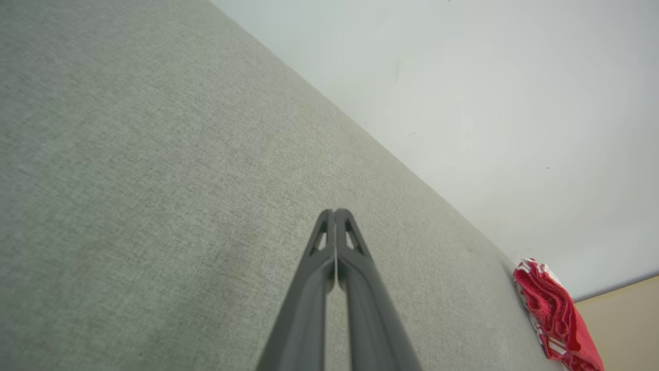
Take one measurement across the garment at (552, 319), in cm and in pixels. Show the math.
True size ≈ 6.9 cm
Edges: (534, 328), (576, 309)
Size in the image = √((576 - 534)² + (328 - 309)²) = 46 px
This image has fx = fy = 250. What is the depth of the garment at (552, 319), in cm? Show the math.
Depth = focal length × true size / size in the image = 250 × 6.9 / 46 = 37.5 cm
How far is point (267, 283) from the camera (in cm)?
14.3
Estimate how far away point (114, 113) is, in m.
0.139
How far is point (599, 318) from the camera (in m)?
0.991
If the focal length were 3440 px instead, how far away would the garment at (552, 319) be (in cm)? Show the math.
Depth = focal length × true size / size in the image = 3440 × 6.9 / 46 = 516.0 cm
